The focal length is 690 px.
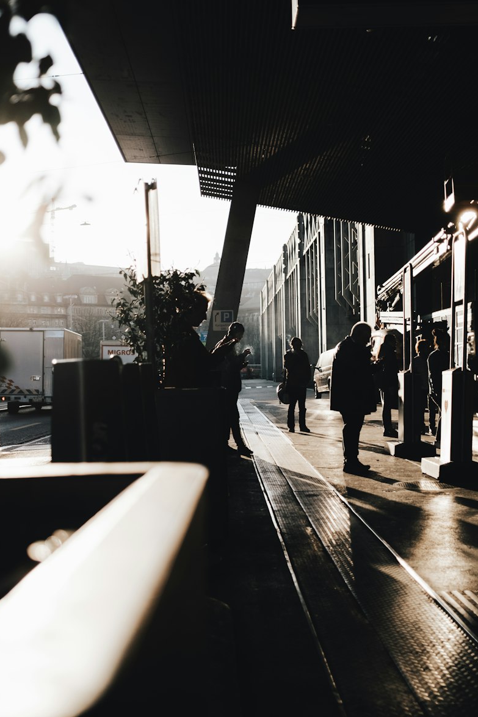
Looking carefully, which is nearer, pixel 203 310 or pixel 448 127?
pixel 203 310

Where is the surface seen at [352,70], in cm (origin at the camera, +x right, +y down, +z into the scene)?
(198, -505, 1229)

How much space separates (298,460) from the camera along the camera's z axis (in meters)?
9.67

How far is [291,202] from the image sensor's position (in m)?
20.3

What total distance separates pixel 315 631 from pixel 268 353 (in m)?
70.1

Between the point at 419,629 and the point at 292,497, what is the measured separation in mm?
3544

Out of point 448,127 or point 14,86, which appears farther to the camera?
point 448,127

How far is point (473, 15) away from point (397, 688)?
5303 millimetres

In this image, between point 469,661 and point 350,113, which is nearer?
point 469,661

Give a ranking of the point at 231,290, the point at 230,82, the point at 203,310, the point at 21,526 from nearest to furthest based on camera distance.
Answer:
1. the point at 21,526
2. the point at 203,310
3. the point at 230,82
4. the point at 231,290

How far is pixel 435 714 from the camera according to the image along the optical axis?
8.56 feet

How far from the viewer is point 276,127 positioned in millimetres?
15013

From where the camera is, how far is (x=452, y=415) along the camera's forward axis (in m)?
7.60

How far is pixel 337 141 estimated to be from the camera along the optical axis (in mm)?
15730

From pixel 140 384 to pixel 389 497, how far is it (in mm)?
4066

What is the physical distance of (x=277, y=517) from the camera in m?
6.02

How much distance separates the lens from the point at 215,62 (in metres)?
12.2

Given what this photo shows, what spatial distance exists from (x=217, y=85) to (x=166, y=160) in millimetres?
5380

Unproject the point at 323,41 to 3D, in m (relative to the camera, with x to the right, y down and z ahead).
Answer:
(1.35, -5.05, 11.17)

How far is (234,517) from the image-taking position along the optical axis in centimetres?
606

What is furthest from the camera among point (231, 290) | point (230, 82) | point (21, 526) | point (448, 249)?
point (231, 290)

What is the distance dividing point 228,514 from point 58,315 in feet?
58.6

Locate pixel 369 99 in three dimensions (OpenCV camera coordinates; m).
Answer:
(2.50, -4.97, 13.45)
